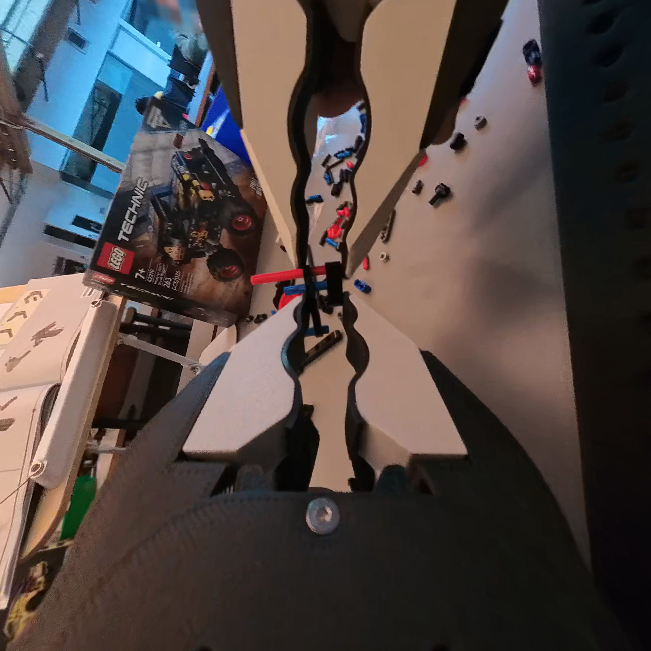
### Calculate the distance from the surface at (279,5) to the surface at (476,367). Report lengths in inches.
6.8 inches

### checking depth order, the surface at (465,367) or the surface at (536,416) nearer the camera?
the surface at (536,416)

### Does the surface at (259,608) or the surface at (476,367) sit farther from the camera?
the surface at (476,367)

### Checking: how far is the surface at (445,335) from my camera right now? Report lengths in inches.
6.9 inches

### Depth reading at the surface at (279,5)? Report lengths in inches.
3.2 inches

